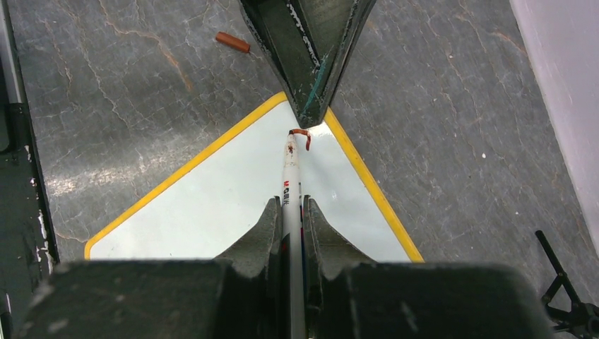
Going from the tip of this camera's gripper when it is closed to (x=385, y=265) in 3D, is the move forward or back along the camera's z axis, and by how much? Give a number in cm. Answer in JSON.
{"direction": "back", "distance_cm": 11.5}

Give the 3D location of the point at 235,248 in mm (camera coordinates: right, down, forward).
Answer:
(-17, 21, 83)

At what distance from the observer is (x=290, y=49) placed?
0.159 meters

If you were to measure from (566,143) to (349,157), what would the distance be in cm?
51.5

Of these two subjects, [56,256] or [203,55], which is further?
[203,55]

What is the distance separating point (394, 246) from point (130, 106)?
0.320m

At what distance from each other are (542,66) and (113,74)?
636mm

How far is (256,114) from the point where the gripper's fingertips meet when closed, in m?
0.070

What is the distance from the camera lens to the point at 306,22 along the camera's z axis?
0.499 feet

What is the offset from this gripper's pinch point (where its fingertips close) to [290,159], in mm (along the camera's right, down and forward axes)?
(-2, -23, 16)

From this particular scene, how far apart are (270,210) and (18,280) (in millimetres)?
333

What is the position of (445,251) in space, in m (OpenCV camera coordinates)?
(0.200, 0.109, 0.411)

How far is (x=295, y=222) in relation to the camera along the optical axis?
10.8 centimetres

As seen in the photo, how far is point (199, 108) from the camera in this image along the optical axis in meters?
0.364

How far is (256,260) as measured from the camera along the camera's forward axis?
0.244 ft

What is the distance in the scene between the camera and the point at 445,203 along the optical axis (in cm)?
42.1

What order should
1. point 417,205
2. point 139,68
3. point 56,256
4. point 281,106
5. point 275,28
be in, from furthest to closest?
point 417,205 > point 139,68 > point 56,256 > point 281,106 > point 275,28

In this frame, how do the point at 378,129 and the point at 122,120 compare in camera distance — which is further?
the point at 378,129

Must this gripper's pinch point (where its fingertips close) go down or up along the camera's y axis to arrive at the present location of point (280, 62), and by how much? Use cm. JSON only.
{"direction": "up", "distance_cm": 7.5}

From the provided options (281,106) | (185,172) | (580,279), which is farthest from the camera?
(580,279)

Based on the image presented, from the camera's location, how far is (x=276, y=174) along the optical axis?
7.95 inches

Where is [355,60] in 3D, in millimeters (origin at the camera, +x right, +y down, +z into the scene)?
(80, -153, 421)

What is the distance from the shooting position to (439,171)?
0.426m

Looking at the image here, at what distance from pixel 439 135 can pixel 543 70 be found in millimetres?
242

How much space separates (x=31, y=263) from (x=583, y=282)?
72.0cm

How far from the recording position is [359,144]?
40.5cm

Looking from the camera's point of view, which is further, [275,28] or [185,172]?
[185,172]
